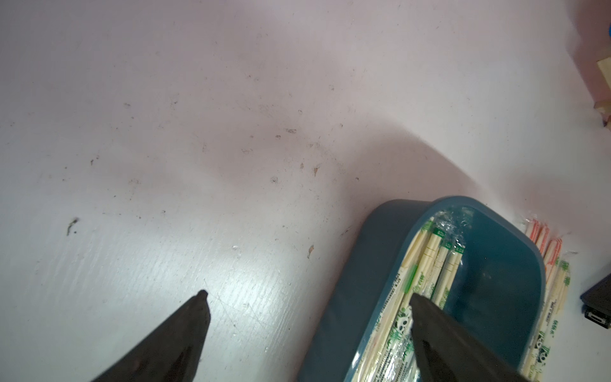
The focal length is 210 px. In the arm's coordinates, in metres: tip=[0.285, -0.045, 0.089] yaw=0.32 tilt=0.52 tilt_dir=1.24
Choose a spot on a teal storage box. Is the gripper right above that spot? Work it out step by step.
Teal storage box: at (495, 300)
Going straight down, the gripper lands at: (273, 251)
Gap right in the picture ~ 0.221 m
Gap up in the picture ~ -0.065 m
Picture right, in the arm's axes = (cos(yaw), sin(yaw)) = (cos(0.32), sin(0.32)) = (0.949, 0.315)
Picture up, in the arm's axes = (-sin(yaw), cos(yaw)) = (-0.315, 0.949)
Move = gap right * picture right + gap up * picture up = 0.221 * (0.949, 0.315) + (-0.065) * (-0.315, 0.949) = (0.230, 0.008) m
Target = tip + move = (0.285, -0.045) + (0.230, 0.008) = (0.515, -0.037) m
Distance to move = sqrt(0.230**2 + 0.008**2) = 0.230 m
Lined up (within 0.02 m)? 0.230 >= 0.02, so no
